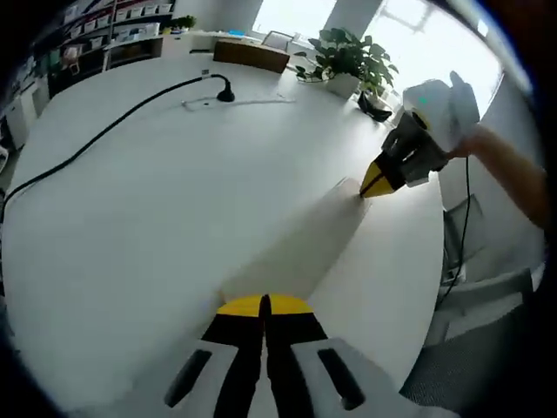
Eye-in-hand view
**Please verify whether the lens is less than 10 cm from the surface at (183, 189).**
no

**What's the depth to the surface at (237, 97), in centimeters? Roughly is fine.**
That's 36 cm.

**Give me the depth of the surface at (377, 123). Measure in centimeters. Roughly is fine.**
The surface at (377, 123) sits about 67 cm away.

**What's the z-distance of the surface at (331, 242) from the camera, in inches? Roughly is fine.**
Close to 9 in.

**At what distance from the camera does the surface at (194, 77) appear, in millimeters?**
About 379 mm from the camera.

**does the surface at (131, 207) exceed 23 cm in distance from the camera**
no

